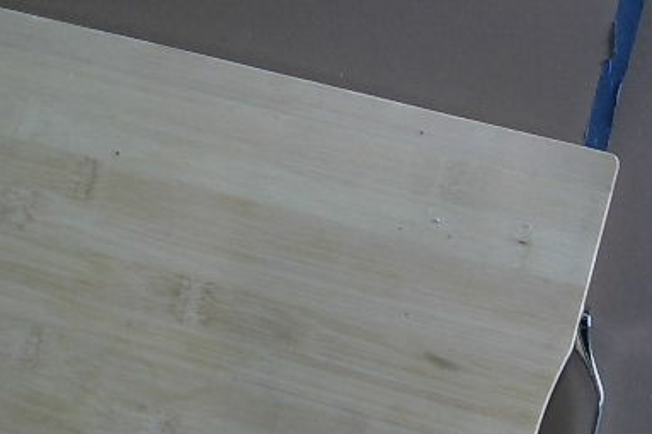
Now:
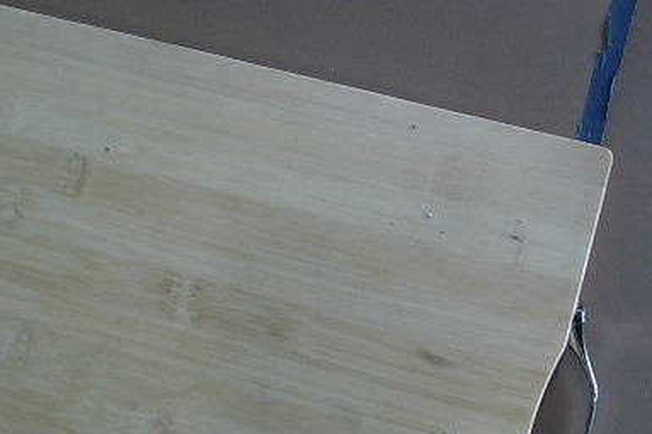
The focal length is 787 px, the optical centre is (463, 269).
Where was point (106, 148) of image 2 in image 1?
[116, 152]
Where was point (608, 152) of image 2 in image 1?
[615, 158]
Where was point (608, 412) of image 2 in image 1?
[613, 416]
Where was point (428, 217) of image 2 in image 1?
[435, 221]
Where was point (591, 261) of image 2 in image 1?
[597, 265]
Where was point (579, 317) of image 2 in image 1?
[585, 321]
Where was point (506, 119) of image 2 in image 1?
[513, 125]
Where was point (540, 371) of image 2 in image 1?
[546, 375]
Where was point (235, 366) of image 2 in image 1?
[243, 369]
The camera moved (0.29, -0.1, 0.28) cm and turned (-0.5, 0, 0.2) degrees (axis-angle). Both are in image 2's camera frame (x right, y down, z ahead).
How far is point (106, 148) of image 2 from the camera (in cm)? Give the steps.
In image 1: (116, 152)
Lens distortion: small
Corrected for the turn = (116, 152) rotated by (0.5, 0, -0.2) degrees = (115, 146)
Shift in x = 115 - 106 = 9 px, too small to triangulate
Depth by eye: about 34.0 cm
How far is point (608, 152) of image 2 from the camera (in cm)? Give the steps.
In image 1: (615, 158)
Lens distortion: small
Corrected for the turn = (615, 158) rotated by (0.5, 0, -0.2) degrees = (615, 150)
Shift in x = 615 - 608 = 7 px, too small to triangulate
Depth by eye: about 32.4 cm
